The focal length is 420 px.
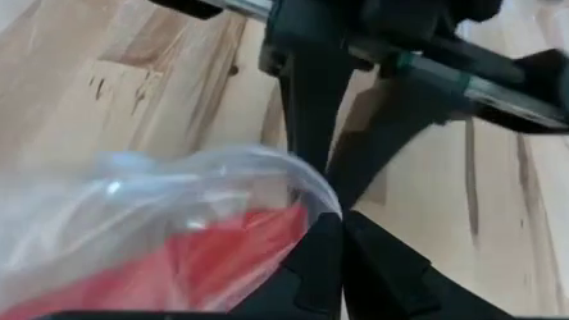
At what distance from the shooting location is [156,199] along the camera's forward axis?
181 mm

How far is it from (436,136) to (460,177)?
0.094ft

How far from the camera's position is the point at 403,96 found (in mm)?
141

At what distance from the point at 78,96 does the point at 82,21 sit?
62 millimetres

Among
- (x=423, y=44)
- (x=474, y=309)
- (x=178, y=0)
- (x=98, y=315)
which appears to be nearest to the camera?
(x=98, y=315)

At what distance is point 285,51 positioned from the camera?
0.139 m

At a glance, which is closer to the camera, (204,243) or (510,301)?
(204,243)

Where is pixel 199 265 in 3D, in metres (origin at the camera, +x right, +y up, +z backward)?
(-0.032, -0.040, -0.158)

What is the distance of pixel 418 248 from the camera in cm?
19.8

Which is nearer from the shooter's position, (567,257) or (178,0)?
(178,0)

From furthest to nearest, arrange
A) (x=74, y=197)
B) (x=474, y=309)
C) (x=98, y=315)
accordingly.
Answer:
(x=74, y=197) → (x=474, y=309) → (x=98, y=315)

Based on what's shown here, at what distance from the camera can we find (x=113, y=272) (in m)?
0.165

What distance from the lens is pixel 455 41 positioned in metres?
0.148

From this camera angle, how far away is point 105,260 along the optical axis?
0.169m

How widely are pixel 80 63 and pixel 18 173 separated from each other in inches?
2.93

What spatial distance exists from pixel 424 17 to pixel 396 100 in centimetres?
2.8

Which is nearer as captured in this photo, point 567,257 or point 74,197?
point 74,197

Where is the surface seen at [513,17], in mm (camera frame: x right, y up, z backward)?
(180, 112, -321)

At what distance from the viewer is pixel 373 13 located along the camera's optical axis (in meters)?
0.130

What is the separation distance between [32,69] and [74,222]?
10.4 cm

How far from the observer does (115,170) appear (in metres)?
0.195

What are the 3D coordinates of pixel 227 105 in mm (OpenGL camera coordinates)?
(-32, 30, -232)

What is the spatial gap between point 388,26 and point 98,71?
0.173 metres
